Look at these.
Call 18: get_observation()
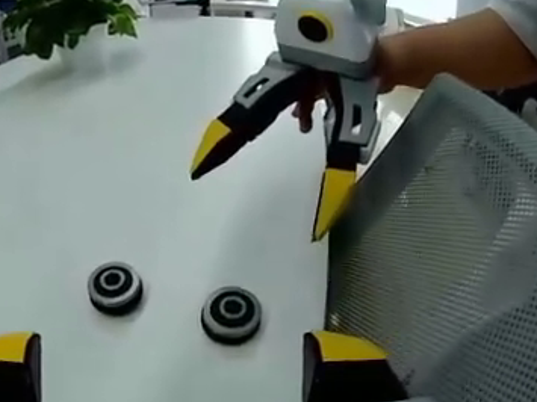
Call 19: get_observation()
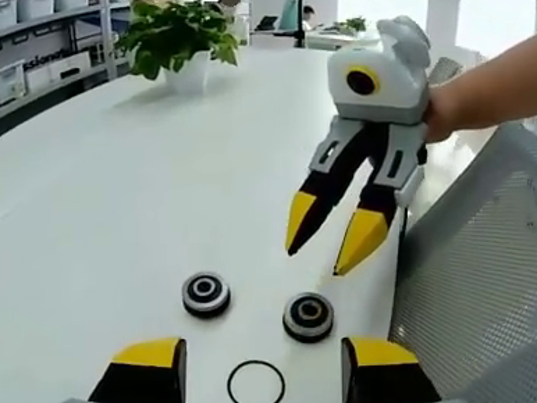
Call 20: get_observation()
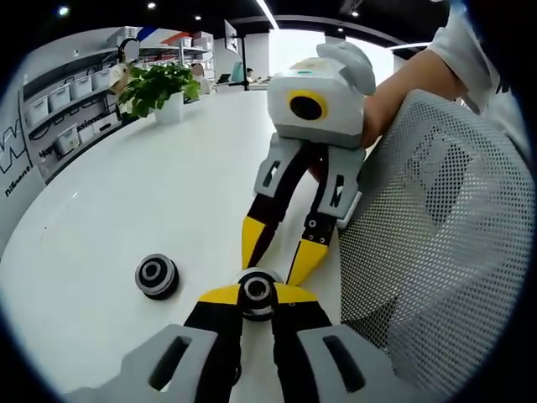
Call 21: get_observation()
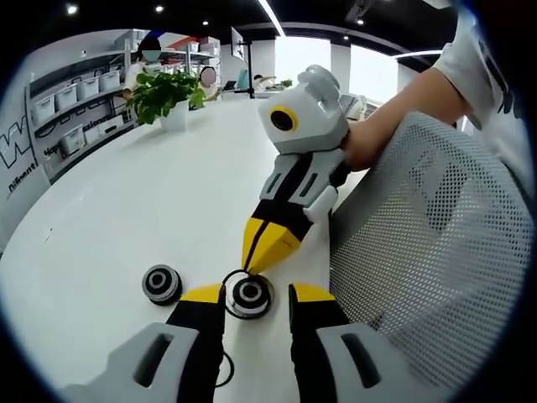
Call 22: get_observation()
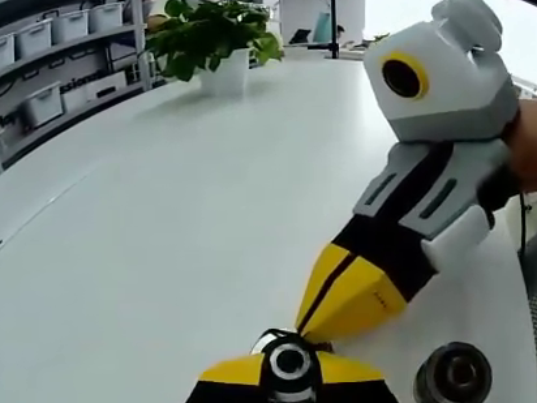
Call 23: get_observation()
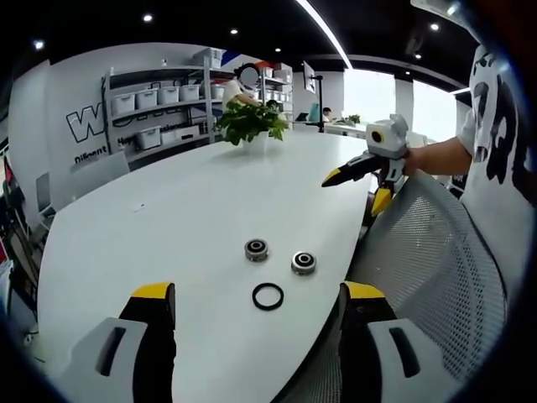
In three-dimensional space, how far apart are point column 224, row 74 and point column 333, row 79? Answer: 3786 mm
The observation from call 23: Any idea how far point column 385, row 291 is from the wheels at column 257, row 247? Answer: 224 mm
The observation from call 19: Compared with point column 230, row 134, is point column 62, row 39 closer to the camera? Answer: no
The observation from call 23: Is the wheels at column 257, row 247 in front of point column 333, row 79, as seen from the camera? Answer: yes
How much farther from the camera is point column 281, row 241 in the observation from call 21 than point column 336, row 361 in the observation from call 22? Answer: 43 mm
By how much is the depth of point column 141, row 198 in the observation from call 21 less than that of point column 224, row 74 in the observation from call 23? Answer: 2192 mm
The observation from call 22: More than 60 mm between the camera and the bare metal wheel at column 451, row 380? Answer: yes
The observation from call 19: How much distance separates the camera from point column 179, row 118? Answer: 646 mm
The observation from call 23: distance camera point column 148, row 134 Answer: 1852 mm
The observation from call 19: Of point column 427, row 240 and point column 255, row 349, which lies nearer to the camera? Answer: point column 255, row 349
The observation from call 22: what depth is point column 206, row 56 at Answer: 634 mm
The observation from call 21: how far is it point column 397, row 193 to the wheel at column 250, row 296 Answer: 184 mm
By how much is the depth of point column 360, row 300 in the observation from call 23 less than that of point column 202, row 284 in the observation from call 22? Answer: 107 mm
